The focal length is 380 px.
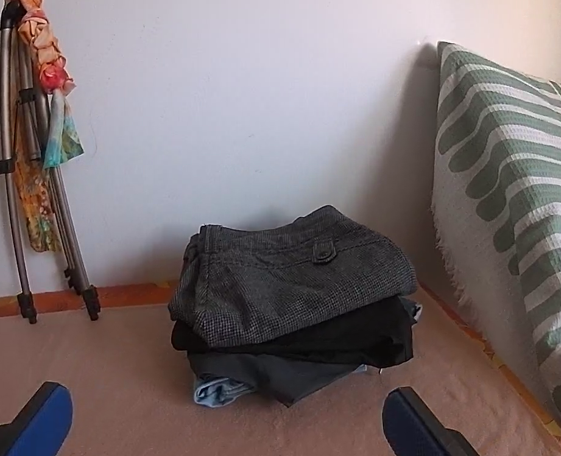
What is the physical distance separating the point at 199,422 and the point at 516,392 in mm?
396

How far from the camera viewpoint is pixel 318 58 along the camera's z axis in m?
0.59

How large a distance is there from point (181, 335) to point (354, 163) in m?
0.43

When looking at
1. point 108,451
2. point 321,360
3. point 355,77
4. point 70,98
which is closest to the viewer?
point 108,451

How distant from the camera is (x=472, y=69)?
554 millimetres

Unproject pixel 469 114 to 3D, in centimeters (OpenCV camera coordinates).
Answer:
(32.4, -19.7, 56.0)

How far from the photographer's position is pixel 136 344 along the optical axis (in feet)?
1.55

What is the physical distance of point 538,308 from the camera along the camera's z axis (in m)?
0.42

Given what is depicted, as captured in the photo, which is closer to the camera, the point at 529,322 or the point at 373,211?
the point at 529,322

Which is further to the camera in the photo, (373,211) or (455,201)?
(373,211)

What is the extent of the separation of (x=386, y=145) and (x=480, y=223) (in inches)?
8.97

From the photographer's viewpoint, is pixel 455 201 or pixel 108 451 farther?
pixel 455 201

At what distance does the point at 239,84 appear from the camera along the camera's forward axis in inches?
22.65

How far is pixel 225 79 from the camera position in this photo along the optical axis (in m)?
0.57

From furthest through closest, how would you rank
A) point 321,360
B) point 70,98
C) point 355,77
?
1. point 355,77
2. point 70,98
3. point 321,360

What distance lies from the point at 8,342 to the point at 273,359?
1.371 feet

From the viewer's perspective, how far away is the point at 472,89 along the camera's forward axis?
54.9cm

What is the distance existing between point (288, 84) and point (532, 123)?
1.397ft

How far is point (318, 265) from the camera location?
18.23 inches

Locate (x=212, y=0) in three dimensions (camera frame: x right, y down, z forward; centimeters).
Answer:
(-9.3, -37.2, 51.9)

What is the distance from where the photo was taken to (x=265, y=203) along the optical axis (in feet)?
2.13

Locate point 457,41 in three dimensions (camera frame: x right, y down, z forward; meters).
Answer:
(0.368, -0.383, 0.633)

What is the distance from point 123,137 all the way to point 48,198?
0.523ft
